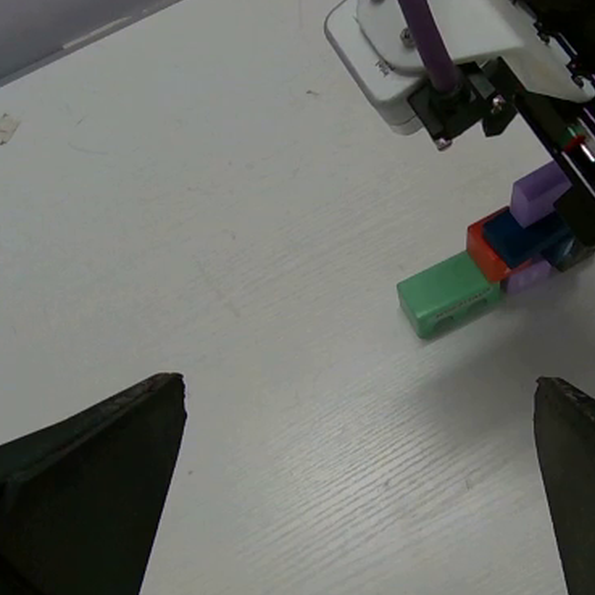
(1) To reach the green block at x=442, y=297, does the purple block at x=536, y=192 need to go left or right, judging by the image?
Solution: Left.
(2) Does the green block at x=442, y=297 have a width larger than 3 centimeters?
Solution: Yes.
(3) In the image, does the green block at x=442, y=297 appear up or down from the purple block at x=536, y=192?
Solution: Down.
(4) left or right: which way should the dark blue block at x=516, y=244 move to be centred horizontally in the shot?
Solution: Left.
